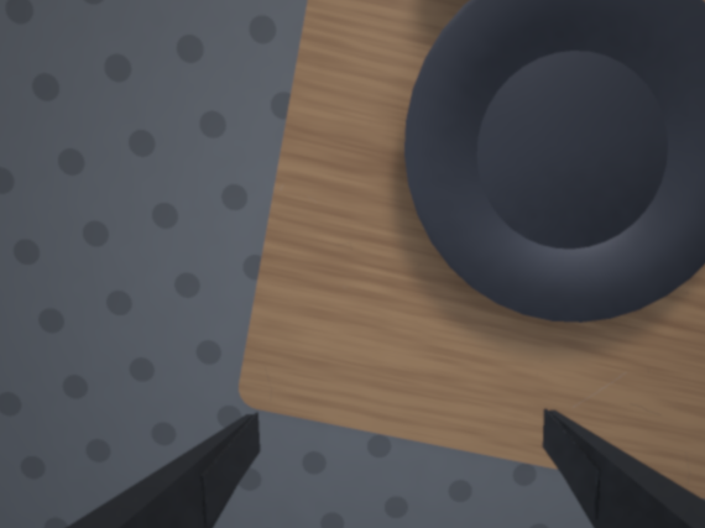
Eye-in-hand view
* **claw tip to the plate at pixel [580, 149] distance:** 19.5 cm
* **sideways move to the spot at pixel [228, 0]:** 10.0 cm left
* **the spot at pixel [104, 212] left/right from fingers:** 18.1 cm left
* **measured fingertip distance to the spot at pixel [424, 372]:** 10.4 cm
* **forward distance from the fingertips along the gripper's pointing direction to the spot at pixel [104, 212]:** 10.5 cm
